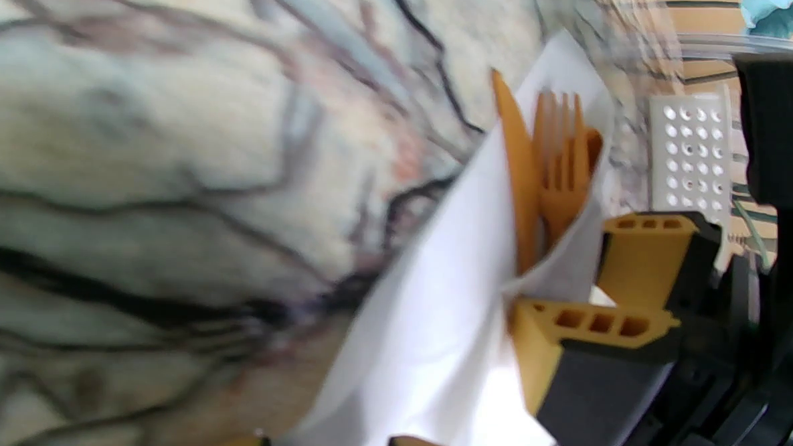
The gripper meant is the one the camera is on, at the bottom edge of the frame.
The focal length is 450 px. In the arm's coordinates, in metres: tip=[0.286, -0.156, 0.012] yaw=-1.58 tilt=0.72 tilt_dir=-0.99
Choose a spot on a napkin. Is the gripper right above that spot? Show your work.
Napkin: pixel (424, 365)
Going straight down, the gripper lands at: (291, 427)
Error right in the picture ≈ 0.043 m
Error up in the picture ≈ 0.005 m
Picture right, in the arm's axes = (cos(yaw), sin(yaw)) = (cos(-1.58), sin(-1.58)) = (-0.009, -1.000)
Picture up, in the arm's axes = (-sin(yaw), cos(yaw)) = (1.000, -0.009)
Move = error right · picture right + error up · picture up = 0.043 · (-0.009, -1.000) + 0.005 · (1.000, -0.009) = (0.005, -0.043) m
Target = tip + move = (0.286, -0.156) + (0.005, -0.043) = (0.291, -0.199) m
Distance to move = √(0.005² + (-0.043)²) = 0.043 m
Lined up (within 0.02 m)? 0.043 ≥ 0.02, so no
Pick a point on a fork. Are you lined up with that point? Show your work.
Fork: pixel (561, 154)
Going straight down, the gripper lands at: (291, 427)
Error right in the picture ≈ 0.103 m
Error up in the picture ≈ 0.069 m
Picture right, in the arm's axes = (cos(yaw), sin(yaw)) = (cos(-1.58), sin(-1.58)) = (-0.009, -1.000)
Picture up, in the arm's axes = (-sin(yaw), cos(yaw)) = (1.000, -0.009)
Move = error right · picture right + error up · picture up = 0.103 · (-0.009, -1.000) + 0.069 · (1.000, -0.009) = (0.068, -0.104) m
Target = tip + move = (0.286, -0.156) + (0.068, -0.104) = (0.354, -0.260) m
Distance to move = √(0.068² + (-0.104)²) = 0.124 m
Lined up (within 0.02 m)? 0.124 ≥ 0.02, so no
